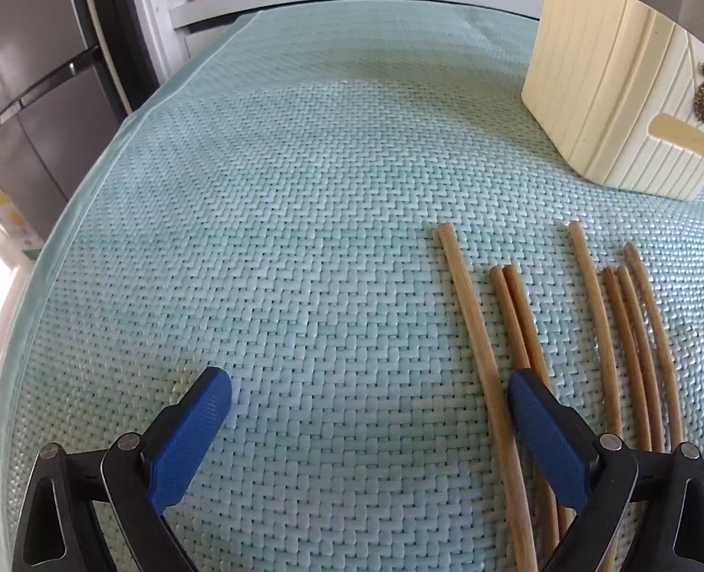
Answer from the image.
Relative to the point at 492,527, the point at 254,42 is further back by 24.7 centimetres.
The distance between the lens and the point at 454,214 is 15.4 centimetres.
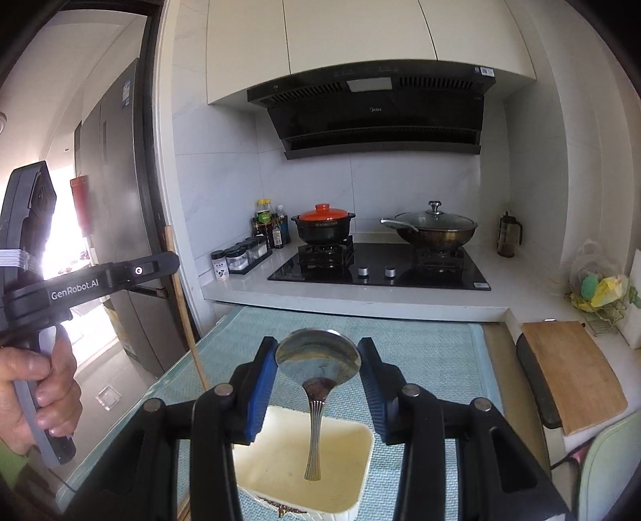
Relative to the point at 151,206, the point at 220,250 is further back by 22.8 centimetres.
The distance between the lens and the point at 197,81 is 66.6 centimetres.
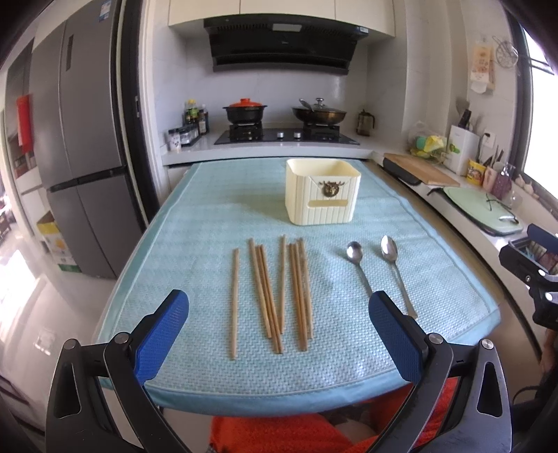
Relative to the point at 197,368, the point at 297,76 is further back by 95.1 centimetres.
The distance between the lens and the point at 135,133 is 72.2 centimetres.
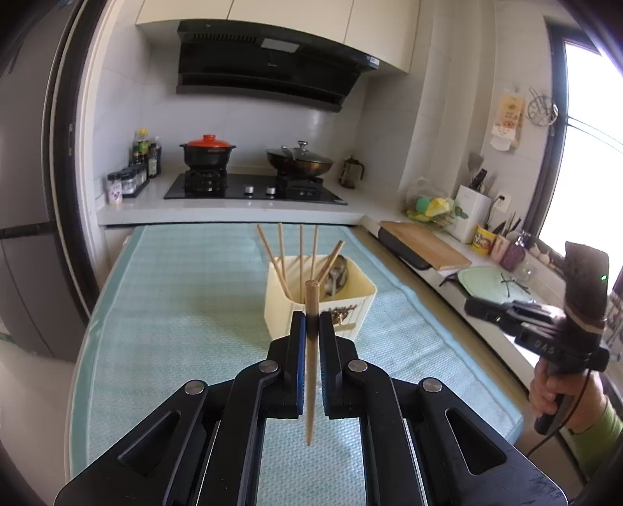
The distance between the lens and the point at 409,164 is 100.9 centimetres.
